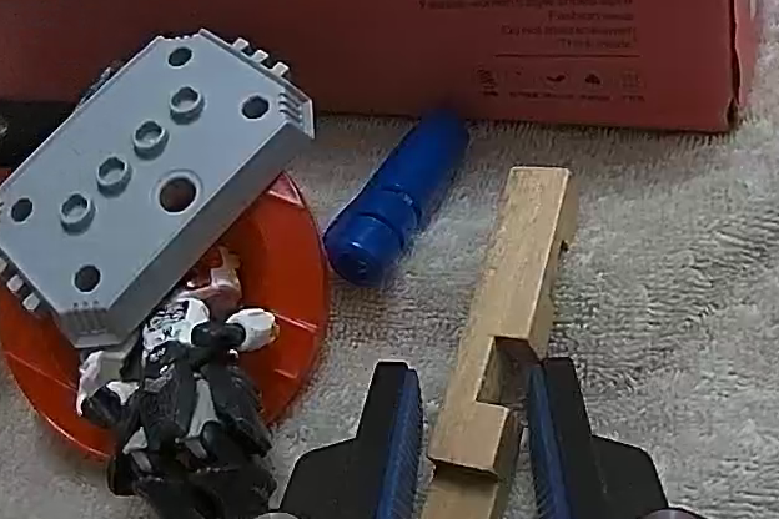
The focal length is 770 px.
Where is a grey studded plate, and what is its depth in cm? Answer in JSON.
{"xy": [152, 187], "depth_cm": 12.9}
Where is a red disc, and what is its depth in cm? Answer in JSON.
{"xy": [292, 275], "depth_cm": 13.7}
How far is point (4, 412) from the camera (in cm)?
14.9
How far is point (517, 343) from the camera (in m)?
0.118
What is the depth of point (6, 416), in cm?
14.8
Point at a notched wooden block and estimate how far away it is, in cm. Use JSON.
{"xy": [481, 423], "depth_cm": 11.0}
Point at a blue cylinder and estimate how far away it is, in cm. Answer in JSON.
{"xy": [396, 198], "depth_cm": 14.3}
